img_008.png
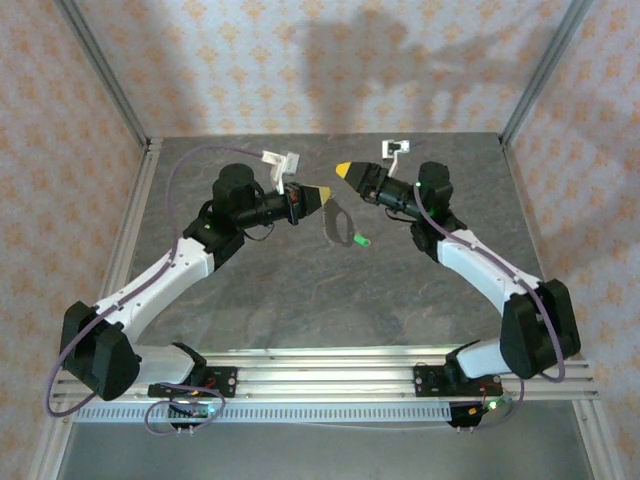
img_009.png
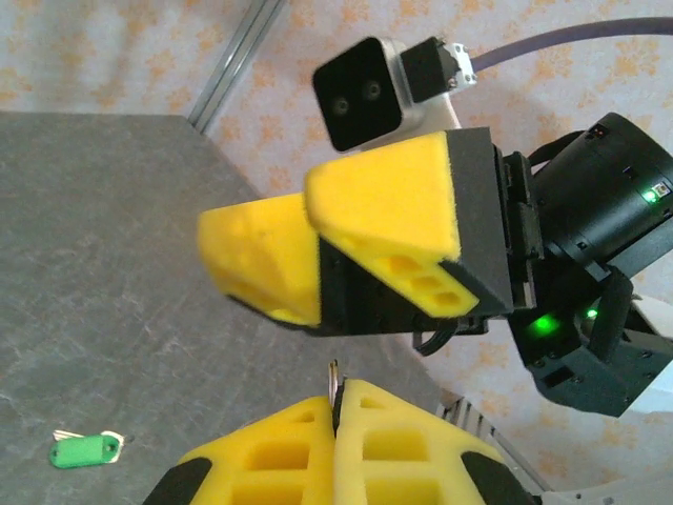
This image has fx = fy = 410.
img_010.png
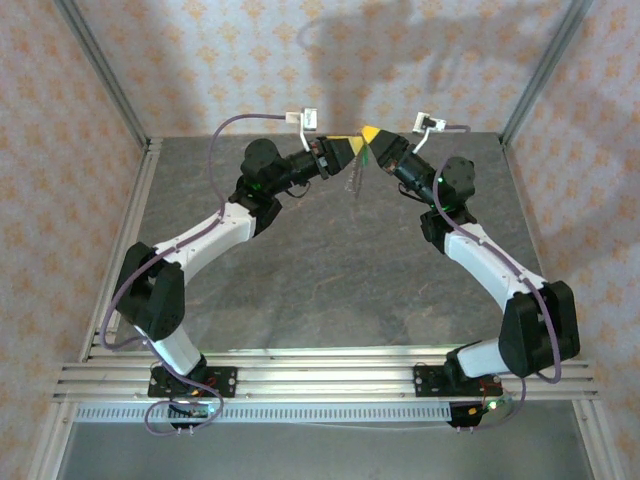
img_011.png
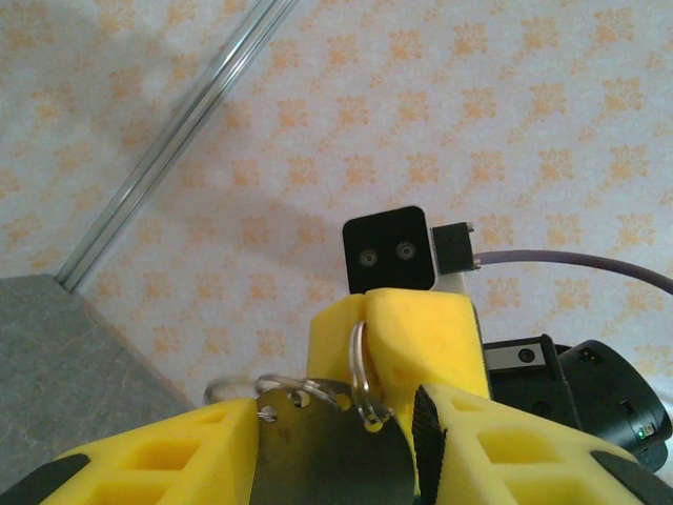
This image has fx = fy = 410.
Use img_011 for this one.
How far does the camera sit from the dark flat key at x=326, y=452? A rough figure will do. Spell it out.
three inches
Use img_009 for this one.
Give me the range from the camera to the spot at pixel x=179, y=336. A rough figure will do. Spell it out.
eighteen inches
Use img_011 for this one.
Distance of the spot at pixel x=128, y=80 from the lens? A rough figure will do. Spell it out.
twenty-two inches
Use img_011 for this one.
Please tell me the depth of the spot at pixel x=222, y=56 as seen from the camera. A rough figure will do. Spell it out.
twenty-six inches
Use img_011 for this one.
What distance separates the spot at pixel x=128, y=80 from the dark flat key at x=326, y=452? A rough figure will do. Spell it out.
twenty-four inches
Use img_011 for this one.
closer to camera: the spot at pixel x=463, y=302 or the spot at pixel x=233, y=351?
the spot at pixel x=463, y=302
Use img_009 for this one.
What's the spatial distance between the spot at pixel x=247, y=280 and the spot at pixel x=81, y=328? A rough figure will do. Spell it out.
thirteen inches
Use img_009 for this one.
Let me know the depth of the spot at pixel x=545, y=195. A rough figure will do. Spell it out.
eight inches
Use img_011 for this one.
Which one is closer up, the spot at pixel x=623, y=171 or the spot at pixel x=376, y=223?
the spot at pixel x=376, y=223
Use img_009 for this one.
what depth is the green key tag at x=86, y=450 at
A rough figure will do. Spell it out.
thirteen inches
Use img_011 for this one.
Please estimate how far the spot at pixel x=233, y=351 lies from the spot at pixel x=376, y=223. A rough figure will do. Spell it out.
twenty-two inches
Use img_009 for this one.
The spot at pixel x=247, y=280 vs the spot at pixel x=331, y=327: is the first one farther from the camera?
nope
